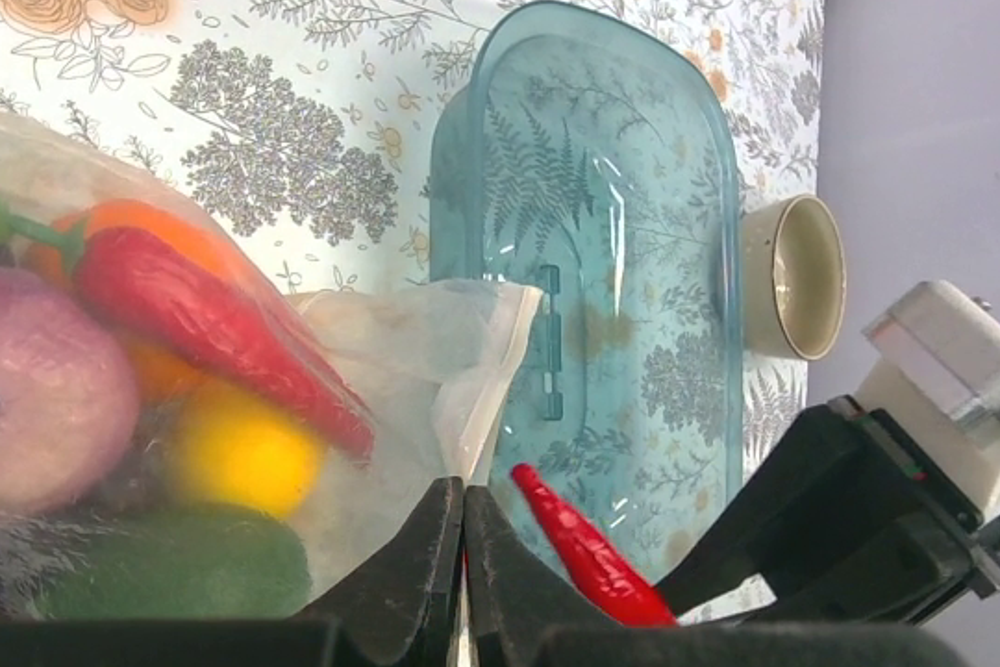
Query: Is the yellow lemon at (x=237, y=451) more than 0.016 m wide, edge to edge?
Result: yes
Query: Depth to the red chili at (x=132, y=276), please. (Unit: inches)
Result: 9.2 in
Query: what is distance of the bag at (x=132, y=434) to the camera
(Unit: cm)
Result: 23.4 cm
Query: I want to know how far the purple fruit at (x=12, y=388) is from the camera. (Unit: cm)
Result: 20.6 cm
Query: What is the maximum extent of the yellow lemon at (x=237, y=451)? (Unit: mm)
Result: 55 mm
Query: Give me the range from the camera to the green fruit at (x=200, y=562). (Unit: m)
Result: 0.238 m
